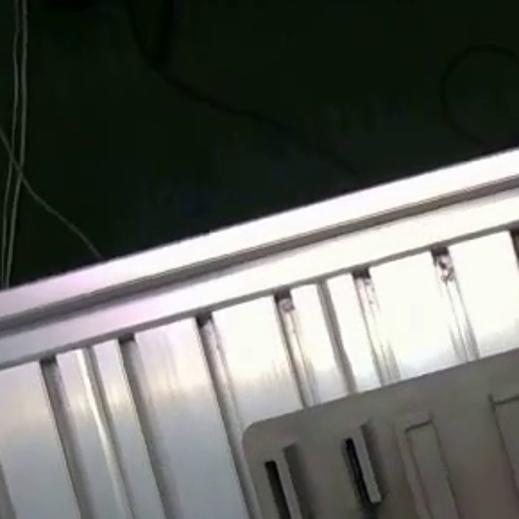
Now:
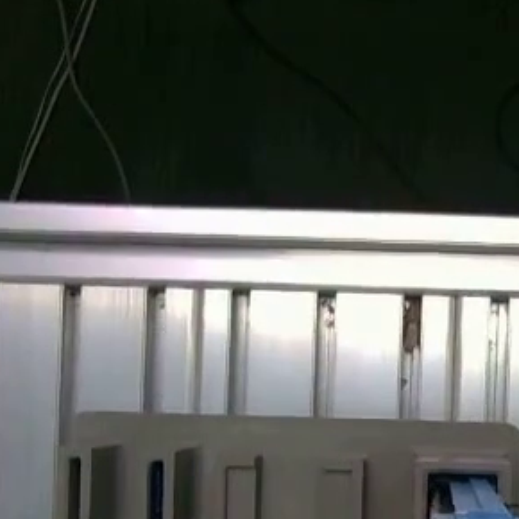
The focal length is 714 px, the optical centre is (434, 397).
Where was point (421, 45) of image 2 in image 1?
[348, 53]
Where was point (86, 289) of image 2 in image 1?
[217, 313]
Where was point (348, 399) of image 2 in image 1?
[486, 341]
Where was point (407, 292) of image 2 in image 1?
[511, 227]
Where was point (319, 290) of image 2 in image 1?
[431, 249]
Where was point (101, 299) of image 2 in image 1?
[233, 319]
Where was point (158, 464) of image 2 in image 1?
[349, 441]
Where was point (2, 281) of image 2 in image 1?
[137, 331]
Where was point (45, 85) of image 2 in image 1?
[2, 198]
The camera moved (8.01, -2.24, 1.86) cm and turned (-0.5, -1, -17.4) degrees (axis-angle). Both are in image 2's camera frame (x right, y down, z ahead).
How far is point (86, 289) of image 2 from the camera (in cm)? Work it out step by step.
Match in image 1: (217, 313)
Lens distortion: small
With the camera's turn undone = (217, 313) rotated by (0.5, 1, 17.4) degrees = (266, 248)
Disparity in x = 266 - 86 = 180 px
Pixels from centre = 266 - 434 = -168 px
Depth = (focal length * move right - pixels from centre * move ahead) / disparity = (714 * 8.01 - (-168) * 1.86) / 180 = (5719.14 - (-312.48)) / 180 = 6031.62 / 180 = 33.5 cm
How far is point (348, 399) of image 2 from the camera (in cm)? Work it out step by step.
Match in image 1: (486, 341)
Lens distortion: small
With the camera's turn undone = (486, 341) rotated by (0.5, 1, 17.4) degrees = (514, 355)
Disparity in x = 514 - 348 = 166 px
Pixels from centre = 514 - 434 = 80 px
Depth = (focal length * move right - pixels from centre * move ahead) / disparity = (714 * 8.01 - 80 * 1.86) / 166 = (5719.14 - 148.8) / 166 = 5570.34 / 166 = 33.6 cm
